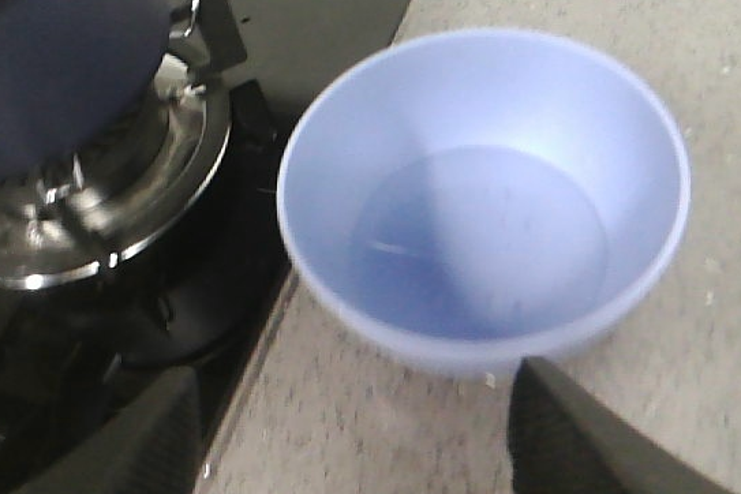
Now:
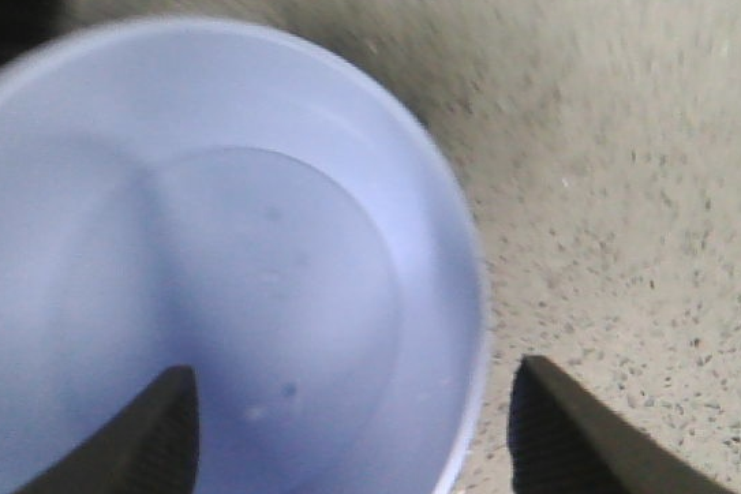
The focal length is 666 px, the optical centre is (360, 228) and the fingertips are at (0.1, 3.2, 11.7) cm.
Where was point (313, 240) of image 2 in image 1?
[537, 211]
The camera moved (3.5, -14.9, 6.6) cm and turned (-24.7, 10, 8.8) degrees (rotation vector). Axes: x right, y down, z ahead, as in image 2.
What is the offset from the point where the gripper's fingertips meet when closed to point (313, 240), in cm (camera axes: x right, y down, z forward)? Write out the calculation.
Match in image 1: (537, 211)
Lens distortion: small
Without the rotation = (537, 211) rotated by (24.7, -10, -8.8) degrees = (400, -115)
Shift in y = -115 − 240 = -355 px
Pixels from centre = -115 − 228 = -343 px
Depth = (focal length × move down − pixels from centre × move ahead) ÷ shift = (666 × (-14.9) − (-343) × 6.6) ÷ (-355) = (-9923.4 − (-2263.8)) ÷ (-355) = -7659.6 ÷ (-355) = 21.6 cm
Right of the camera = (x − centre x) × depth ÷ focal length = (313 − 360) × 21.6 ÷ 666 = -1.5 cm
Down from the camera = (y − centre y) × depth ÷ focal length = (240 − 228) × 21.6 ÷ 666 = 0.4 cm
Offset = (right, down, depth) − fingertips = (-1.5, 0.4, 21.6) − (0.1, 3.2, 11.7) = (-1.6, -2.8, 9.9) cm
Between the fingers? no
